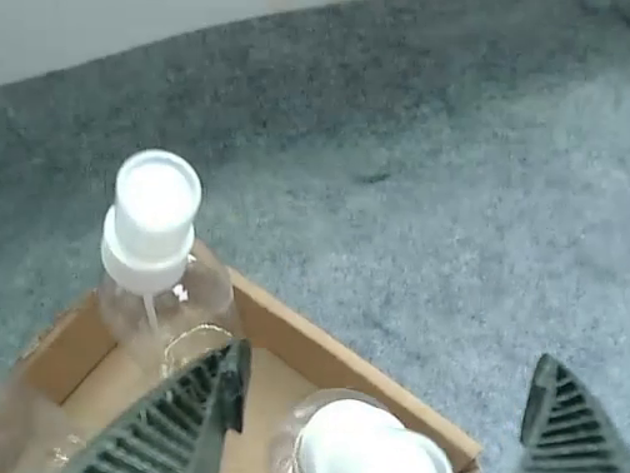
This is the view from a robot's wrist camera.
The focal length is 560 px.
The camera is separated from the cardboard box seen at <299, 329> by 21.7 cm.
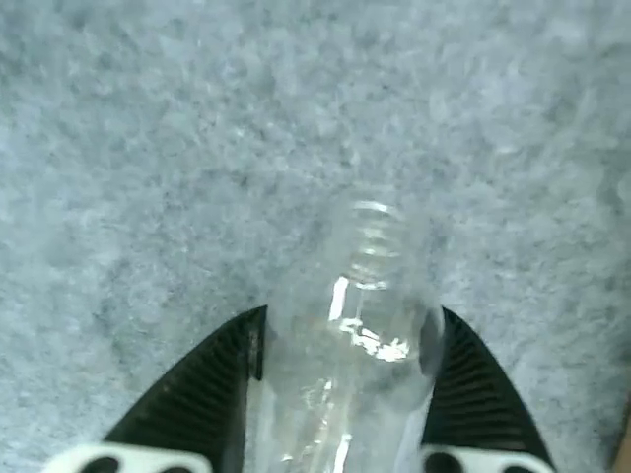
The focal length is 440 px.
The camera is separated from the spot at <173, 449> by 7.6 cm.
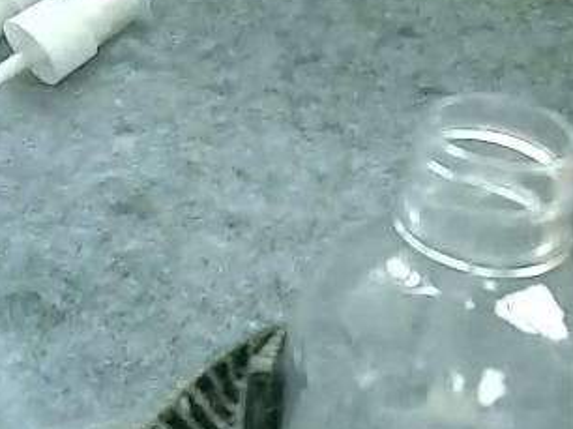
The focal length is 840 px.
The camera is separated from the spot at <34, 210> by 24.9 cm.
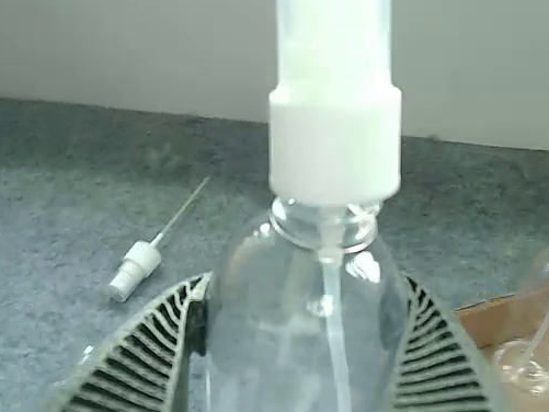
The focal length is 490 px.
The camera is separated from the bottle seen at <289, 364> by 9.0 cm.
